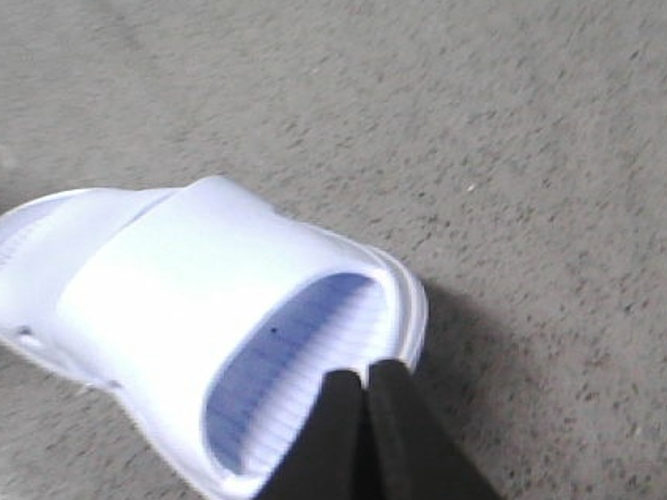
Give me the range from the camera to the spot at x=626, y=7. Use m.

About 0.382 meters.

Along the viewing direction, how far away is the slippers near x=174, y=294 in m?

About 0.266 meters.

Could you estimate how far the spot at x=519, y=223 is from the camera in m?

About 0.333 meters.

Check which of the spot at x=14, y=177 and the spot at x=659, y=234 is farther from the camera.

The spot at x=14, y=177.

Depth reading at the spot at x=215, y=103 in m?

About 0.490 meters.

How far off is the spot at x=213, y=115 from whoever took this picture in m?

About 0.482 meters.

